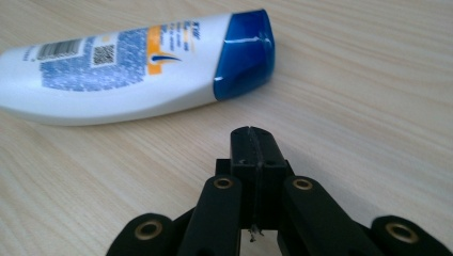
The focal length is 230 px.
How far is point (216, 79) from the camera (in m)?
0.126
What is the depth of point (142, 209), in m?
0.127
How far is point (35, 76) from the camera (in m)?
0.130
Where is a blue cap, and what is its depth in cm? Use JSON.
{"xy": [247, 56], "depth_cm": 12.7}
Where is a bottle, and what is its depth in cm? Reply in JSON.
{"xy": [140, 73], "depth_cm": 12.7}
